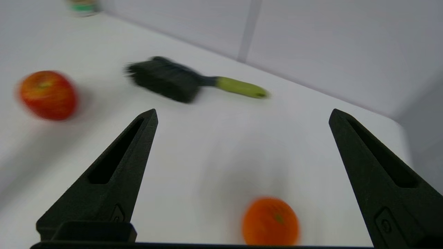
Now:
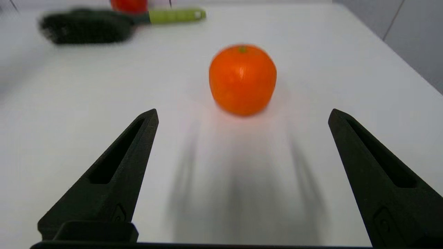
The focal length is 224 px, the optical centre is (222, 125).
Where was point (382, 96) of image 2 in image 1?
out of view
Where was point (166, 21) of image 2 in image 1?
[232, 88]
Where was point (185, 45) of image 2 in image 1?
[239, 128]
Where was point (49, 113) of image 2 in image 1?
hidden
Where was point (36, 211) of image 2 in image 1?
out of view
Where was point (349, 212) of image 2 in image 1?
out of view
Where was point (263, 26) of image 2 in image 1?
[318, 126]
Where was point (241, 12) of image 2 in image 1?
[303, 95]
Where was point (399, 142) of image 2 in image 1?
out of view
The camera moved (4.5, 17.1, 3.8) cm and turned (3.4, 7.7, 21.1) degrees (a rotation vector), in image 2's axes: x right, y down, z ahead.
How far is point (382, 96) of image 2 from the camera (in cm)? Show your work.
In image 1: out of view, so can't triangulate
Depth by eye ~ 26.5 cm
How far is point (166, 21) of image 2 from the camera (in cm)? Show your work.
In image 1: (232, 88)
Lens distortion: small
With the camera's turn undone = (232, 88) rotated by (-3.4, -7.7, -21.1) degrees = (191, 105)
Shift in y = 105 - 21 = 84 px
Pixels from centre = 105 - 125 = -20 px
Depth = (focal length * move down - pixels from centre * move ahead) / shift = (224 * 17.1 - (-20) * 3.8) / 84 = (3830.4 - (-76)) / 84 = 3906.4 / 84 = 46.5 cm
